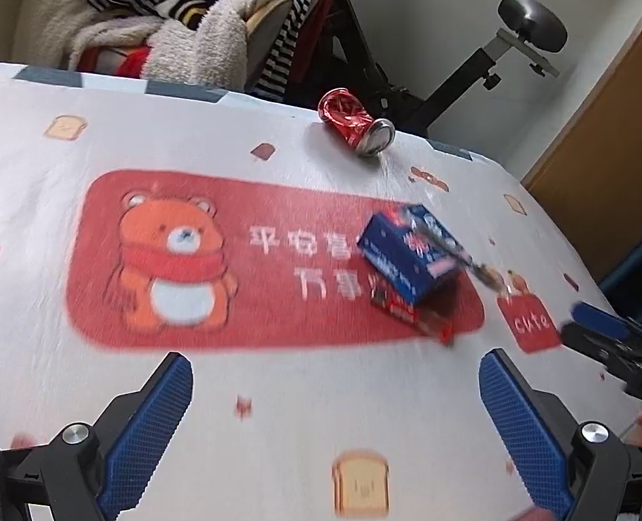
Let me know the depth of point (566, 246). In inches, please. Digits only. 22.9
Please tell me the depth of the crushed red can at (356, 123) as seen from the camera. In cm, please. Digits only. 45.4
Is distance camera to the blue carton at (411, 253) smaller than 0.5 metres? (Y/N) Y
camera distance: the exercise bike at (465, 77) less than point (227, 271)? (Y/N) N
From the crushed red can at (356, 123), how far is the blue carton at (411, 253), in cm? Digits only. 21.5
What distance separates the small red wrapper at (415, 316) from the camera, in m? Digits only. 0.329
